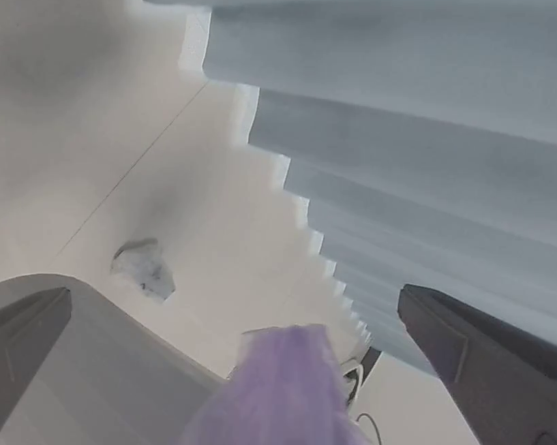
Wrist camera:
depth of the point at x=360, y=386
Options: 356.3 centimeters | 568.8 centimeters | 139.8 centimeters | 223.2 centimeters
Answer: 223.2 centimeters
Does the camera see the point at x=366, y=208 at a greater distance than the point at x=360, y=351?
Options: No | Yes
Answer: No
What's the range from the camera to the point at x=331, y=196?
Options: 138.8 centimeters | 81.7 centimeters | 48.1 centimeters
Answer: 81.7 centimeters
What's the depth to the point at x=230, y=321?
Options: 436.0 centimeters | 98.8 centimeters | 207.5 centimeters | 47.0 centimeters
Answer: 98.8 centimeters
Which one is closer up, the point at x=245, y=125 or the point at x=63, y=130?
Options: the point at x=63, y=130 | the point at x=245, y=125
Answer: the point at x=63, y=130
